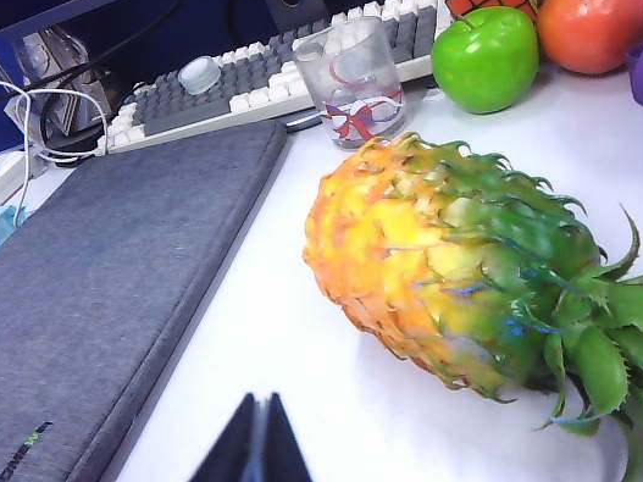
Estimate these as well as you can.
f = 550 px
Which side of the green apple is the inner side, facing the orange fruit at 593,16, in the image, right or left?
Answer: right
Suppose a hand passes sideways just in front of the lens, blocking the orange fruit at 593,16 later than the green apple. From which side, right or left, did it enter?
Answer: left
If rows were numbered upward starting from the bottom edge, which of the pineapple or the green apple would be in a higher-numbered row?
Answer: the green apple
Is `depth(the orange fruit at 593,16) - depth(the pineapple)` positive or negative?
Answer: positive
